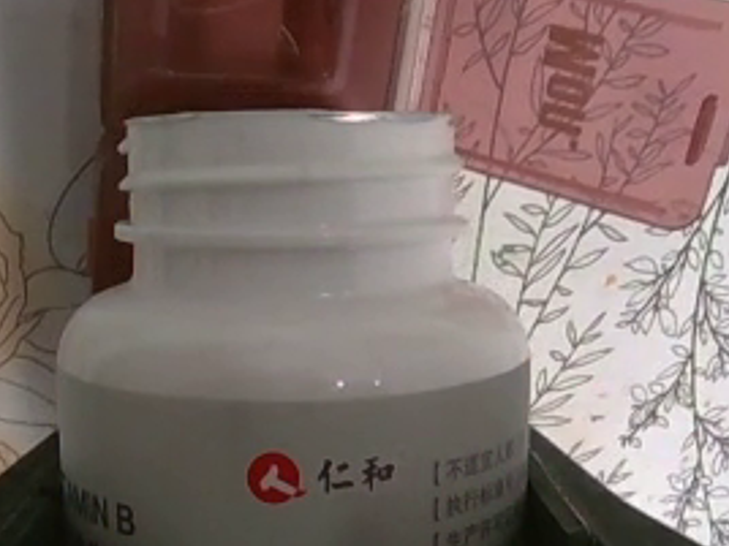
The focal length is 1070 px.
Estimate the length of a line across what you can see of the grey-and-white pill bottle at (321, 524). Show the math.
Real span ≈ 4.5 cm
Opposite edges: (69, 524), (520, 524)
Span in pixels = 520 − 69 = 451 px
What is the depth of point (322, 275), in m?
0.099
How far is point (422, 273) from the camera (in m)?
0.105
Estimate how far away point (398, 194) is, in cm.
10.2
